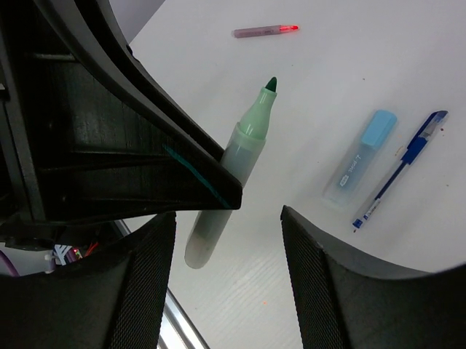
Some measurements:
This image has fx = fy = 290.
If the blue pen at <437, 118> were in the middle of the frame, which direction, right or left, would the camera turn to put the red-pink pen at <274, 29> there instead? Left.
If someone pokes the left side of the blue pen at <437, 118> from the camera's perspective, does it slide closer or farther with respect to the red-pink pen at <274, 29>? Farther.
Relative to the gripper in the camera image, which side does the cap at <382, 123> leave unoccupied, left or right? Left.
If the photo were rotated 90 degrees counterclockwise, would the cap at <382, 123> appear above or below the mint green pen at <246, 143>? Above.
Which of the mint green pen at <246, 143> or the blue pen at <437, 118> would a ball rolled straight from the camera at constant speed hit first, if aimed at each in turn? The mint green pen.
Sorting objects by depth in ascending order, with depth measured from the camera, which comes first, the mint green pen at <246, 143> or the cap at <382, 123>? The mint green pen.
